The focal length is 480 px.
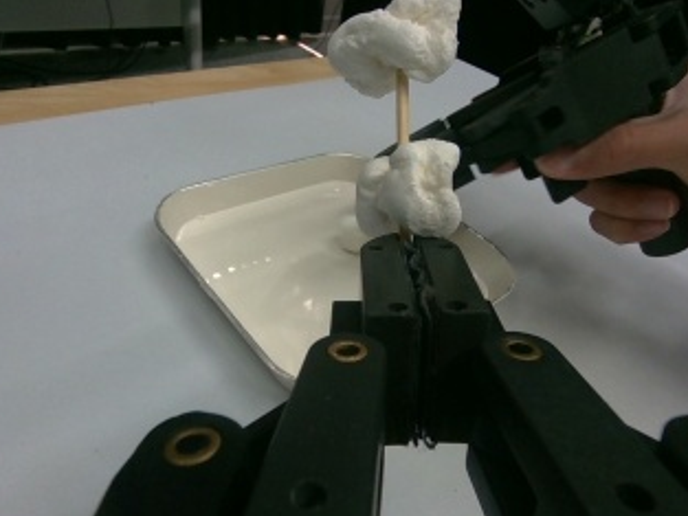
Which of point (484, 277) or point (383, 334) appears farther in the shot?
point (484, 277)

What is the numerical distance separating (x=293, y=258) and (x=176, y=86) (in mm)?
275

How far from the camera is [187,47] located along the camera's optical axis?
5.371 feet

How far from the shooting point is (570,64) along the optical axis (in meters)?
0.166

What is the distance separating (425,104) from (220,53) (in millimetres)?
1891

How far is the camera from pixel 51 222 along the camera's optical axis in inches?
9.73

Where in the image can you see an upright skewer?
(403, 104)

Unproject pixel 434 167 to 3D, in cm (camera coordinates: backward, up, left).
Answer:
(-10.9, 2.1, -2.1)

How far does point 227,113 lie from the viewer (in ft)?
1.226

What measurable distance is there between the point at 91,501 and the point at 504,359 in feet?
0.481

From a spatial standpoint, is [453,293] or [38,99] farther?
[38,99]

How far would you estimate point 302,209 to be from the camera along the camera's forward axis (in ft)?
0.950

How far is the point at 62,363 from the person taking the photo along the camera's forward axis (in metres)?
0.187

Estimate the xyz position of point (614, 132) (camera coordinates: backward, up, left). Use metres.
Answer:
(-0.177, 0.048, -0.103)

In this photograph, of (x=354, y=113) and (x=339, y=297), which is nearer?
(x=339, y=297)

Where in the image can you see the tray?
(223,282)

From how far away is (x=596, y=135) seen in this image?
6.93 inches

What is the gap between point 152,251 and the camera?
0.244 metres

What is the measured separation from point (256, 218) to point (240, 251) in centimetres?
3.0
